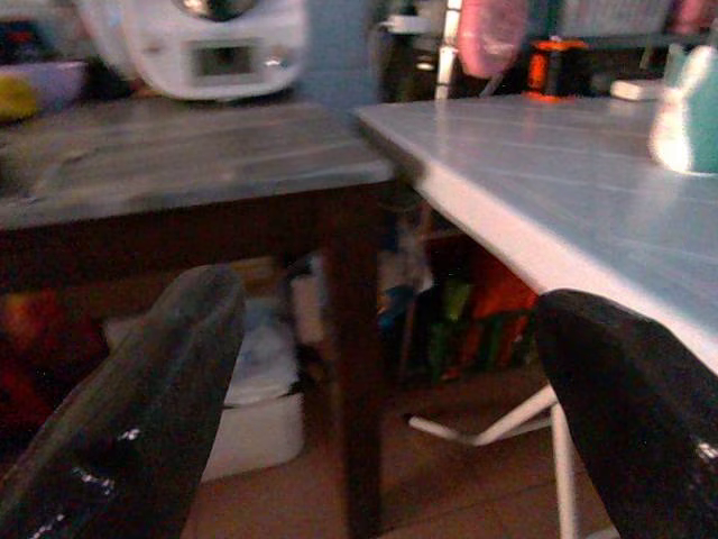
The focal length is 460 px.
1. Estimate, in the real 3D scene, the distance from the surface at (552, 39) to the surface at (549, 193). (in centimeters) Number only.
48.0
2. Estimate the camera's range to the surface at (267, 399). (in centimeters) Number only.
87.5
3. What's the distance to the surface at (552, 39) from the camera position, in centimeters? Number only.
72.5
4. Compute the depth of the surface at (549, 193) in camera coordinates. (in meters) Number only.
0.384
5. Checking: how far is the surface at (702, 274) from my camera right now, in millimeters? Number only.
266
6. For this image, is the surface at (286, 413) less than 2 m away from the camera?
Yes
